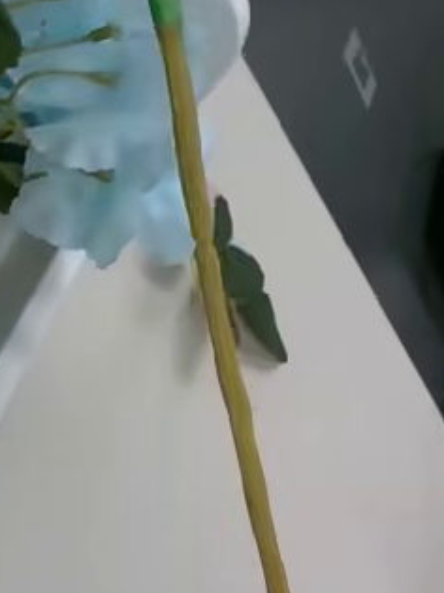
Operator: Compute the depth of the point at [394, 61] in camera coordinates. (in metres) No need to be exact.
Robot: 2.92
Operator: Compute the depth of the point at [100, 125] in camera coordinates. (in metres) No need to be exact.
Robot: 0.23
Operator: Compute the depth of the point at [409, 95] in camera coordinates. (in metres) No need to be exact.
Robot: 3.01
Operator: Compute the depth of the point at [305, 377] in camera coordinates. (in metres) No need to be exact.
Robot: 0.54
Operator: Compute the depth of the point at [32, 343] in camera coordinates. (in metres) No need to be exact.
Robot: 0.29
Operator: Compute the depth of the point at [85, 445] in camera coordinates. (in metres) No need to be exact.
Robot: 0.36
